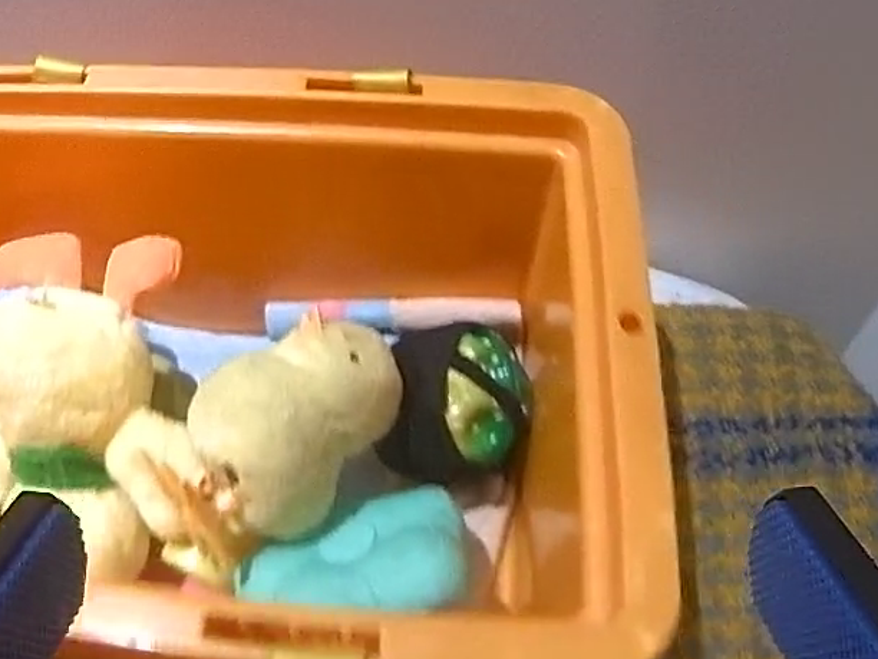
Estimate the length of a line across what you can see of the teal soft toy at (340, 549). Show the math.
Real span ~ 7.1 cm
Opposite edges: (260, 549), (469, 549)
Apparent span = 469 - 260 = 209 px
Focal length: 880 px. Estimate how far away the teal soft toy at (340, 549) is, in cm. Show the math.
Depth = focal length * real span / apparent span = 880 * 7.1 / 209 = 29.9 cm
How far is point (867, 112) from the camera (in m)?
0.364
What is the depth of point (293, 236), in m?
0.354
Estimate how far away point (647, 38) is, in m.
0.352
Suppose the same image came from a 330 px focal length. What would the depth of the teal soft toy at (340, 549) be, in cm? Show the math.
Depth = focal length * real span / apparent span = 330 * 7.1 / 209 = 11.2 cm
